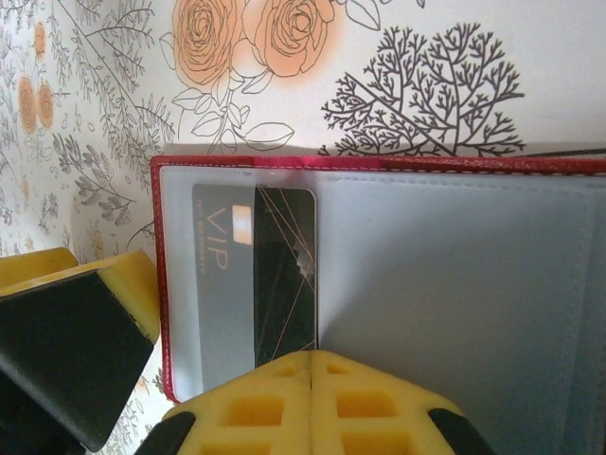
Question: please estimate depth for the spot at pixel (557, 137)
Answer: 0.065 meters

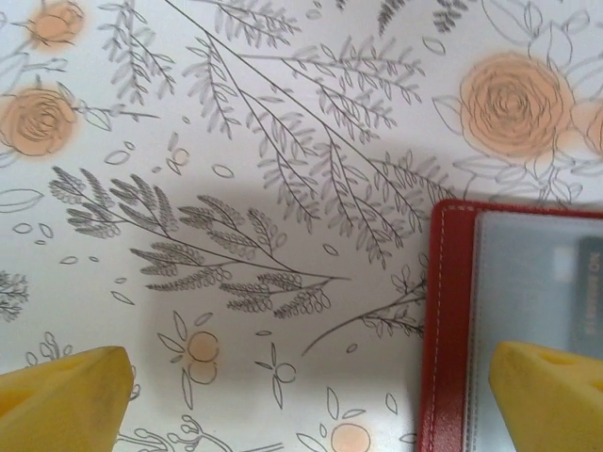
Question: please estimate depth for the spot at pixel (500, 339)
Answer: 0.119 meters

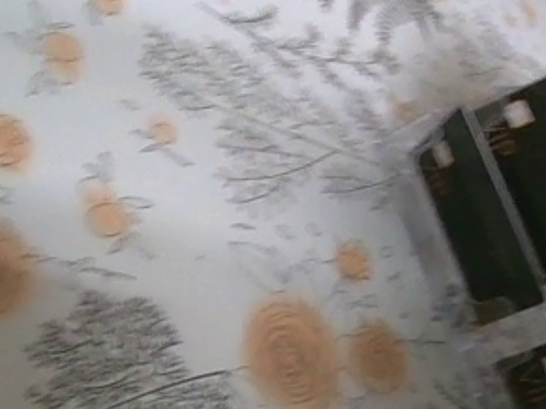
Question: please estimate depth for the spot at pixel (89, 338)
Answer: 0.208 meters

